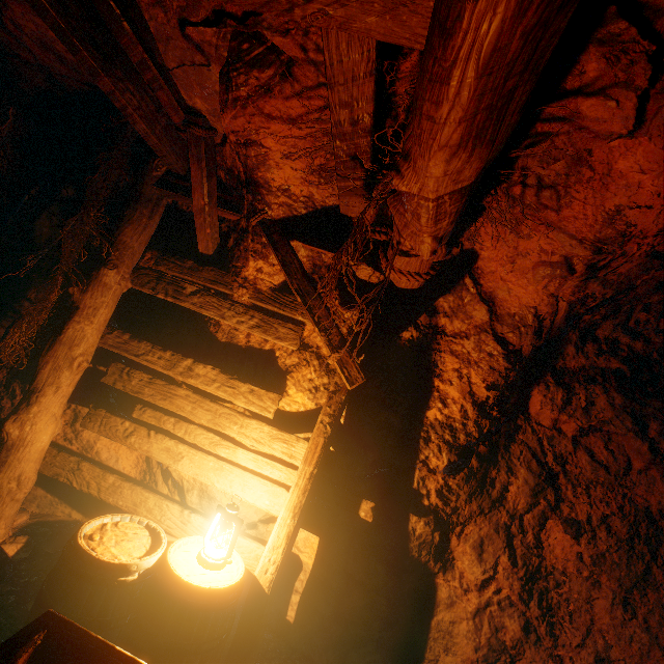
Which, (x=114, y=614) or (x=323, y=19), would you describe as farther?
(x=114, y=614)

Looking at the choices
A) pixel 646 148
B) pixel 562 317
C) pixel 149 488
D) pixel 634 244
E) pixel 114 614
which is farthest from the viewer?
pixel 149 488

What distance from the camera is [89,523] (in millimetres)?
2412

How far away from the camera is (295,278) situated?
3.01 meters

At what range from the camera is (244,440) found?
127 inches

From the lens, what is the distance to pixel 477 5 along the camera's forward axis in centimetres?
82

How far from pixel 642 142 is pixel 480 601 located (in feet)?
13.0

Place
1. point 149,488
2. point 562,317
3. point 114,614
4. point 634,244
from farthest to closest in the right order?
point 149,488 > point 562,317 > point 634,244 > point 114,614

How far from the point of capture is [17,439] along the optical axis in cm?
304

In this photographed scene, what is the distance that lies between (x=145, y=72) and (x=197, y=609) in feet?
12.3

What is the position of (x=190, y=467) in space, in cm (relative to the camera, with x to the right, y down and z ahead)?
(-137, 131, 322)

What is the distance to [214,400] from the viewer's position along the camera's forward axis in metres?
3.32

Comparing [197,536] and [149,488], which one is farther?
[149,488]

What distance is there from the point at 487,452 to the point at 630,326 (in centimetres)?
180

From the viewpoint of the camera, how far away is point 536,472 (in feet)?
10.7

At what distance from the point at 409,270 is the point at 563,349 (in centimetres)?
190

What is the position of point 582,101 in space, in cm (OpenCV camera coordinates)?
(131, -121, 174)

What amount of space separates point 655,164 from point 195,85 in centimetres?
304

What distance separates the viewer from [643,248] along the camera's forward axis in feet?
7.72

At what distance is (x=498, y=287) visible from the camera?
293cm

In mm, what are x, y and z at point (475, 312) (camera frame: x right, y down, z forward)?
(1371, -183, 3168)

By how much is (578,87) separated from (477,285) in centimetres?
162

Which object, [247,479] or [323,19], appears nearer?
[323,19]
